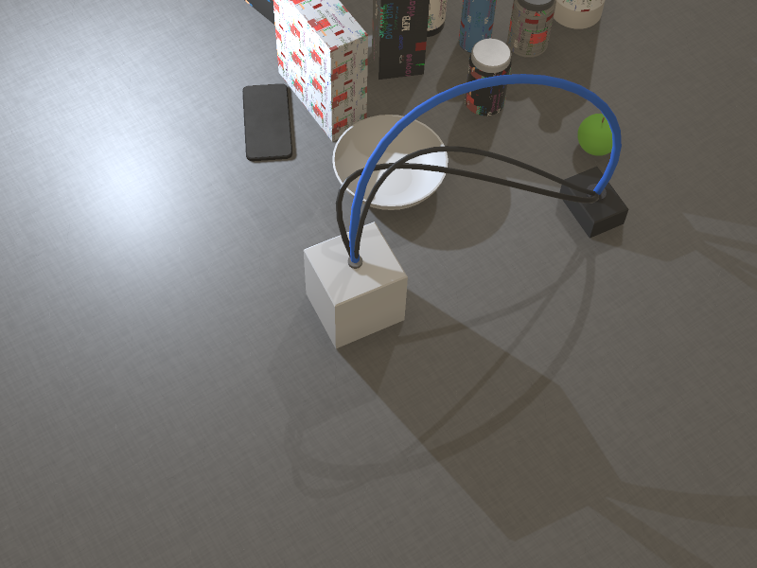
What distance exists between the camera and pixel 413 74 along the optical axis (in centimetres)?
189.5

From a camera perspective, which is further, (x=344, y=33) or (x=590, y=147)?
(x=590, y=147)

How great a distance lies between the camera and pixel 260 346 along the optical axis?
1630mm

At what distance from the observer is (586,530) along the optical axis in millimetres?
1498

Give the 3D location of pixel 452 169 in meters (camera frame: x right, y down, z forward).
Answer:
(0.101, -0.154, 1.586)

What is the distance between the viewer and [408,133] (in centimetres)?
180.2

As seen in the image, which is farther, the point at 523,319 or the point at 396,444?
the point at 523,319

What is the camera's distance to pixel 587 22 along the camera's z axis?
1949 mm

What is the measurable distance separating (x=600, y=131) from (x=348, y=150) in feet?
1.254

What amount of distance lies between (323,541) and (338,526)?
0.028 metres

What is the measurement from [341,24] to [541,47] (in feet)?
1.285

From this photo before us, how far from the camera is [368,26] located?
1954 millimetres

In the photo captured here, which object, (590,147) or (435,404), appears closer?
(435,404)

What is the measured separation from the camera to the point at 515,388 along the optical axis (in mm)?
1603

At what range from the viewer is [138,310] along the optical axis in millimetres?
1657

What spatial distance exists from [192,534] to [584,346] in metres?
0.592

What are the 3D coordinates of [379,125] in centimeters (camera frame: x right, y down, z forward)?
(0.2, -24.3, 180.0)
